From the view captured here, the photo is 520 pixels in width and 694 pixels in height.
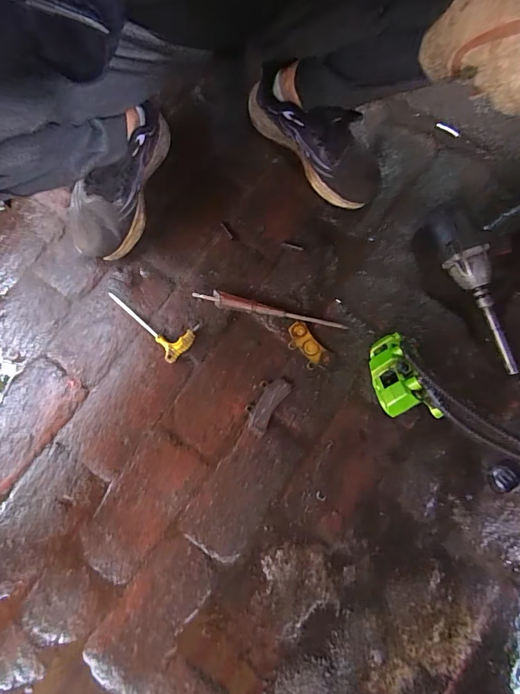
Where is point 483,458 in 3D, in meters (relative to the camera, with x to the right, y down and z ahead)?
(0.314, 0.157, 0.561)

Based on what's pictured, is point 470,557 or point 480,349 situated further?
point 480,349

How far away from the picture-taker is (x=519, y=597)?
0.518 meters

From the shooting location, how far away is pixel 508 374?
1.896 feet

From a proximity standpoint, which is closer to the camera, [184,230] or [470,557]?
[470,557]

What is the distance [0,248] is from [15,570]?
46.2cm

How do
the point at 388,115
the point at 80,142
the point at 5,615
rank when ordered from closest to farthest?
1. the point at 80,142
2. the point at 5,615
3. the point at 388,115

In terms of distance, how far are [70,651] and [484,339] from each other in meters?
0.708

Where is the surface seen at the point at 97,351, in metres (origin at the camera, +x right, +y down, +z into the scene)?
(-0.238, 0.007, 0.583)

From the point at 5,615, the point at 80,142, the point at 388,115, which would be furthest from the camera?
the point at 388,115

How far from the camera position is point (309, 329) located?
0.586 m

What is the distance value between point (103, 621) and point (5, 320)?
43.7cm

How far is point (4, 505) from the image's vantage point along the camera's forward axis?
537 mm

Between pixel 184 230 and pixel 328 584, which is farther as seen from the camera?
pixel 184 230

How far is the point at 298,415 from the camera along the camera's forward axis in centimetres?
56.6

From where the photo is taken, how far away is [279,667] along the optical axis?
0.505m

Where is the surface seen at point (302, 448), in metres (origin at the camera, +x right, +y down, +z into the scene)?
(0.059, 0.142, 0.559)

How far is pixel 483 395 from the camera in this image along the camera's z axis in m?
0.601

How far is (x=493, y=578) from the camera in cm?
52.5

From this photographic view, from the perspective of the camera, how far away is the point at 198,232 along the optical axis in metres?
0.629

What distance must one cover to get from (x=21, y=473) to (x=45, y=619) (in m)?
0.187

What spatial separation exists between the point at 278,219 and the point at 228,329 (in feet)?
0.642

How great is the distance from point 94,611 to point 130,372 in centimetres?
31.1
